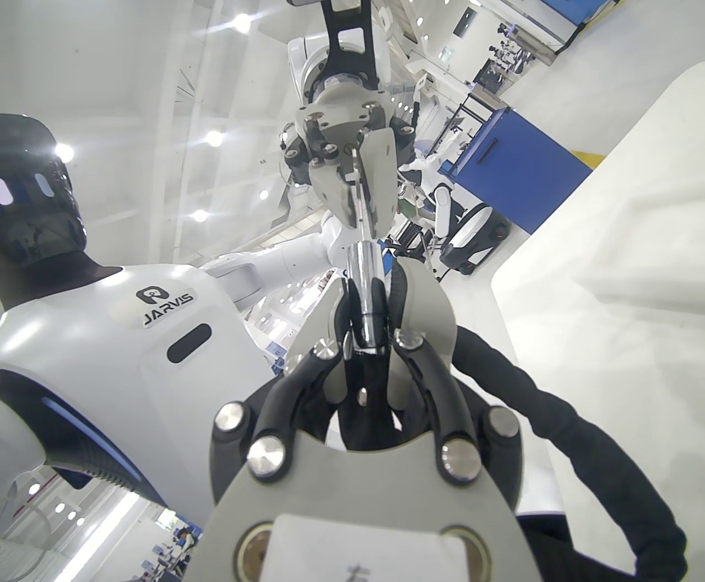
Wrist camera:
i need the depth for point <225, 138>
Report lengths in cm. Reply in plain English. Measured from the camera, point <225, 138> is 355.5 cm away.
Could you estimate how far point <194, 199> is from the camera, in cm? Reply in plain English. Measured from the camera, point <194, 199> is 369.5 cm away.
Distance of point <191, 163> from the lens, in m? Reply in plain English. From where the picture was taken, point <191, 163> is about 3.339 m away.
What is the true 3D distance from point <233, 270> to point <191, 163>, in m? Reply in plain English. The distance of point <233, 270> from point <191, 163> is about 3.743 m.
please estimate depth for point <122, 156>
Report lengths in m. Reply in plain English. Looking through the camera, point <122, 156> is about 2.595 m away.
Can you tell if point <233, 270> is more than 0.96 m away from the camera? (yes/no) no
